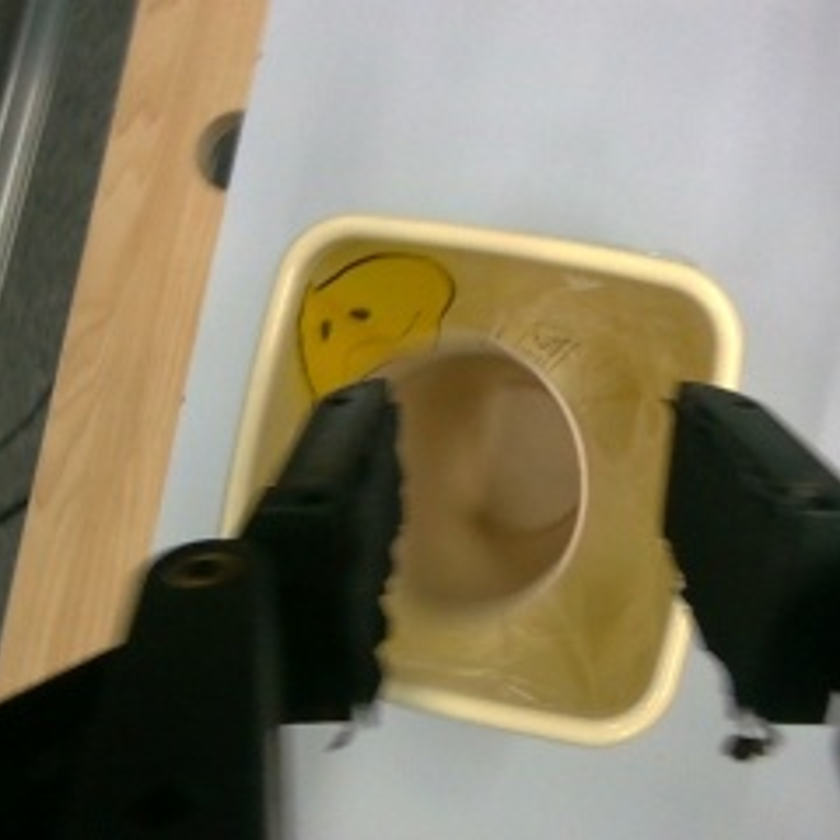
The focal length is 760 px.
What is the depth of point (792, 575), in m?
0.075
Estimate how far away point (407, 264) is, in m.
0.281
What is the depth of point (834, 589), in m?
0.076
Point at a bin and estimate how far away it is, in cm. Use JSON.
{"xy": [698, 323], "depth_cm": 24.9}
